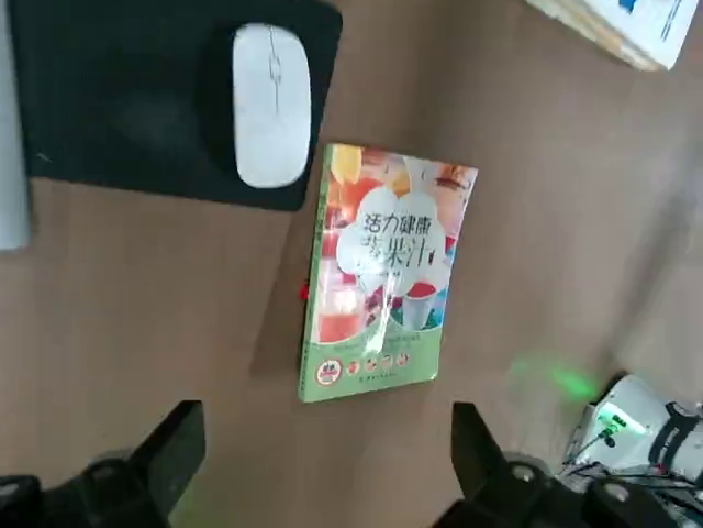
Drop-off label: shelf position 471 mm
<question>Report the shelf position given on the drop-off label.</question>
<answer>471 mm</answer>
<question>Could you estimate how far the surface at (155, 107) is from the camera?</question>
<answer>It's roughly 11.3 inches from the lens.</answer>
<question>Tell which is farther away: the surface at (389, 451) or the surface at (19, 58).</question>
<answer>That would be the surface at (389, 451).</answer>
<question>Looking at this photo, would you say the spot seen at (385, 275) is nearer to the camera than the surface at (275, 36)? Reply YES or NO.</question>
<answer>NO</answer>
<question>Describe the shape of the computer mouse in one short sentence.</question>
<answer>It is an elongated oval with rounded ends.</answer>
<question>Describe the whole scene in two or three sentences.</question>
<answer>A brown tabletop is seen from above, with a colorful book bearing Chinese text near the middle and a white mouse on a black pad at the upper left. Black gripper fingers reach in from the bottom edge. At the lower right is a white device with cables and a glowing green light.</answer>
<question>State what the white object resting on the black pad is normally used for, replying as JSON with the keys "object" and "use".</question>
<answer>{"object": "computer mouse", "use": "moving the pointer and clicking on a computer"}</answer>
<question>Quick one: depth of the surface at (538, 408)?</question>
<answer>Its depth is about 29.7 inches.</answer>
